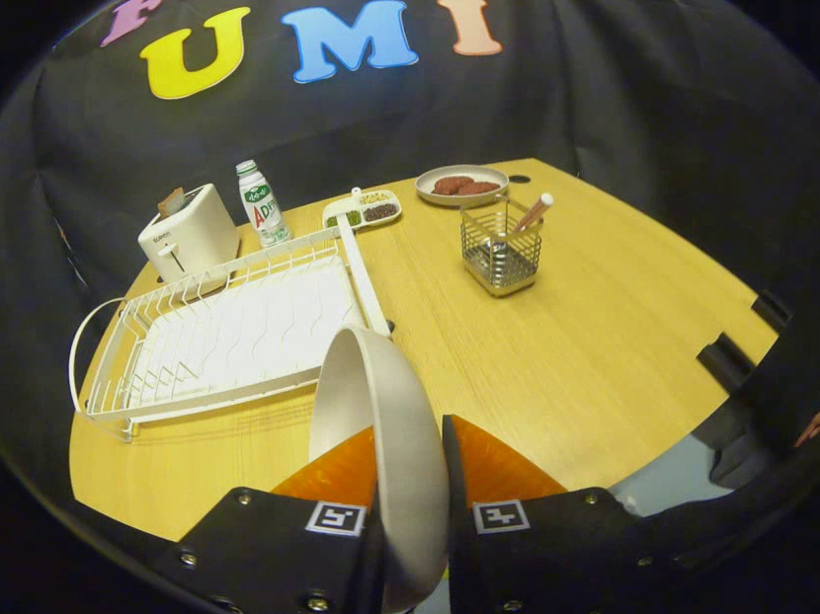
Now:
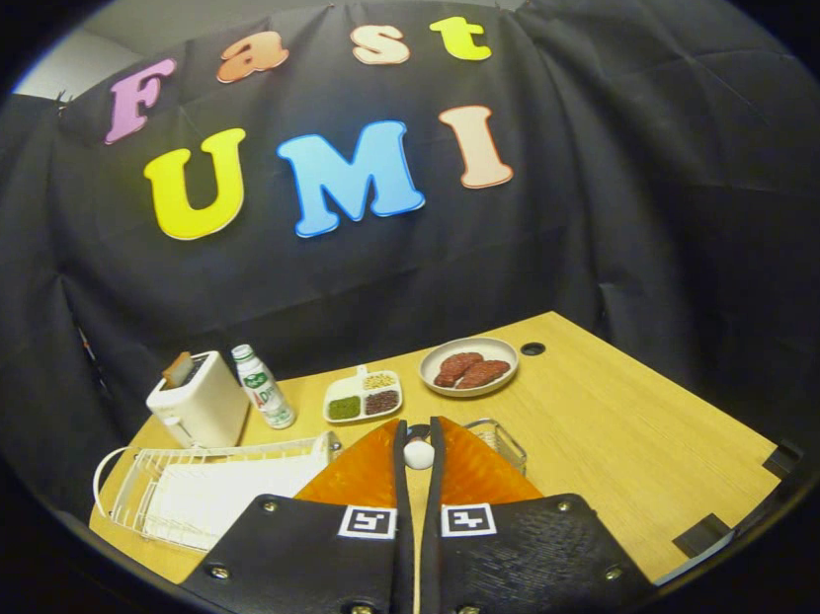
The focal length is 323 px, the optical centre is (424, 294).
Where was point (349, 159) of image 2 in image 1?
[350, 24]
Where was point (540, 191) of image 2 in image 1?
[526, 66]
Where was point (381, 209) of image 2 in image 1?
[377, 62]
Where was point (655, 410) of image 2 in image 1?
[636, 227]
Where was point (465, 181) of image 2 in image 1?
[457, 48]
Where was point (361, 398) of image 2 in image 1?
[359, 211]
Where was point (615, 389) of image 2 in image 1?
[597, 211]
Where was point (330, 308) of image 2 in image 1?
[321, 149]
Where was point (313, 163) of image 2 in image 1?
[316, 26]
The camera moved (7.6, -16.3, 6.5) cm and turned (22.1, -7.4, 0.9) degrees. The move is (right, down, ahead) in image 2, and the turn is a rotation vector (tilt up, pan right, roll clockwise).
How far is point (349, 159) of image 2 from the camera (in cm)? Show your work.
Same point in image 1: (350, 24)
Lens distortion: too large to triangulate
Depth by eye ≈ 77.0 cm
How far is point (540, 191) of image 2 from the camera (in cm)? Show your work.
Same point in image 1: (526, 66)
Lens distortion: too large to triangulate
Depth by eye ≈ 93.0 cm
